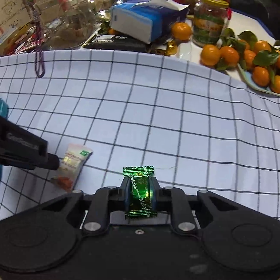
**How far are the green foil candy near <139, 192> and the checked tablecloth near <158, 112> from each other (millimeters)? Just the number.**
130

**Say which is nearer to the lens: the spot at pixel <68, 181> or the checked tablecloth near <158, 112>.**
spot at pixel <68, 181>

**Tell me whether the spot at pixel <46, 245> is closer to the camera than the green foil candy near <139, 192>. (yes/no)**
Yes

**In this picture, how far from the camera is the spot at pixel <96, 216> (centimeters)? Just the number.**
6.3

